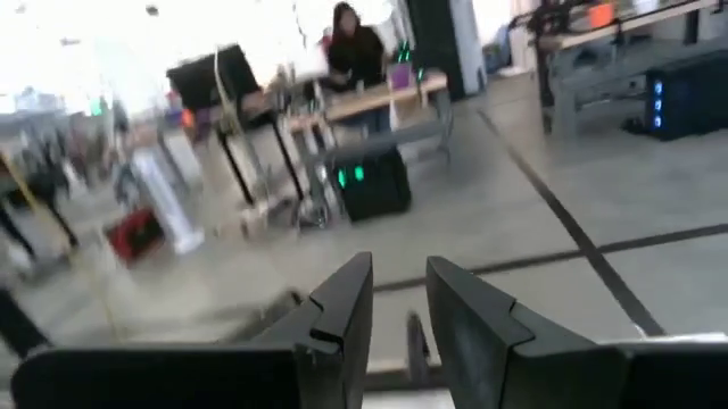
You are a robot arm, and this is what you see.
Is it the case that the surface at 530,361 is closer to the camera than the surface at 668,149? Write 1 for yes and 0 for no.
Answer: 1
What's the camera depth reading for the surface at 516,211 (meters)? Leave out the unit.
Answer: 2.18
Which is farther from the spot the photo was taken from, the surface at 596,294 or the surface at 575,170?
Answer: surface at 575,170
